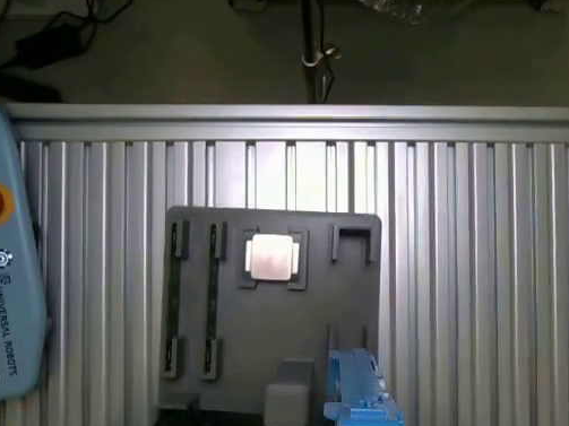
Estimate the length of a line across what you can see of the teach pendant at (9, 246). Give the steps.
Actual size ≈ 25.0 cm
Edges: (9, 120), (9, 398)
Size in the image = 398 − 120 = 278 px
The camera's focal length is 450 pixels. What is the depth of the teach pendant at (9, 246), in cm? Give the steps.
Distance from the camera = focal length × actual size ÷ size in the image = 450 × 25.0 ÷ 278 = 40.5 cm
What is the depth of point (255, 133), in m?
0.433
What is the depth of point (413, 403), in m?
0.432
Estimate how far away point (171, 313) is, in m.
0.407
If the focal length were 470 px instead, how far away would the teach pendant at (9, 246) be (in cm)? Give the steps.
Distance from the camera = focal length × actual size ÷ size in the image = 470 × 25.0 ÷ 278 = 42.3 cm
